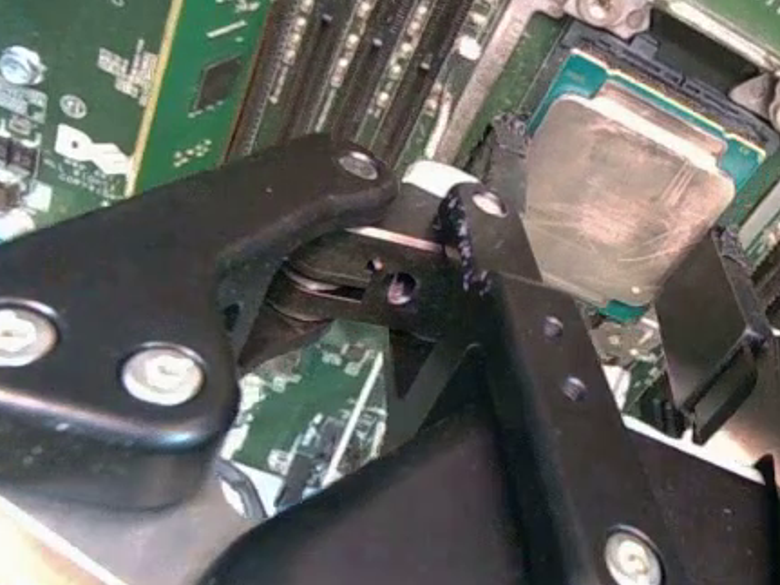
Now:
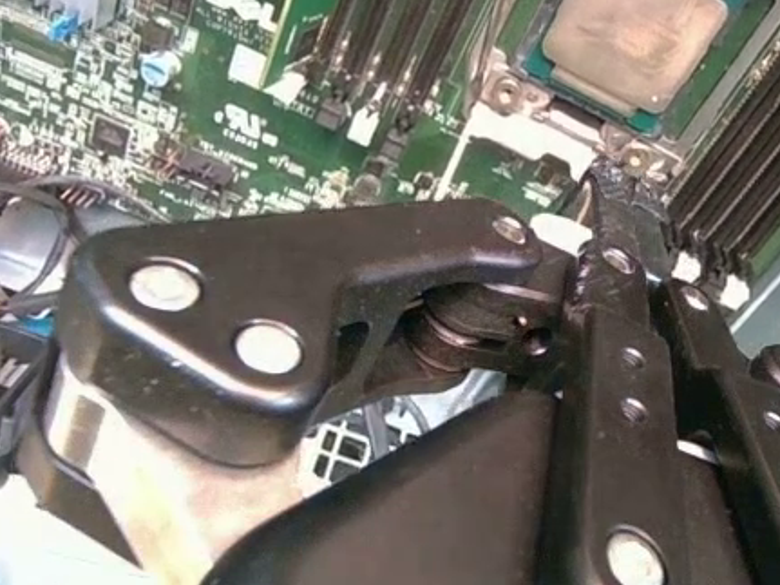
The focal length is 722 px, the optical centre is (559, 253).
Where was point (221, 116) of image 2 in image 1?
hidden
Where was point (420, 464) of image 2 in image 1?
on the gripper
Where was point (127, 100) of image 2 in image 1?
out of view
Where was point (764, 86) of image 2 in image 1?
out of view
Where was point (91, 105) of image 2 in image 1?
out of view
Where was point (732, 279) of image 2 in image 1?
hidden
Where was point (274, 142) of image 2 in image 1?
hidden
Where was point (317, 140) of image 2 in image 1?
hidden
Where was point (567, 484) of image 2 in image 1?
on the gripper
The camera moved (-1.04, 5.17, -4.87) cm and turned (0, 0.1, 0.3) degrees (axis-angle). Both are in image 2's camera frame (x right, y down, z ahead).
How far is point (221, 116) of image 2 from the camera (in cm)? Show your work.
Same point in image 1: hidden, so can't triangulate
Depth by eye ≈ 22.9 cm
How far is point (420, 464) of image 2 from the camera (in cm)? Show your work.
Same point in image 1: it moves with the camera, so can't triangulate
Depth by eye ≈ 6.8 cm
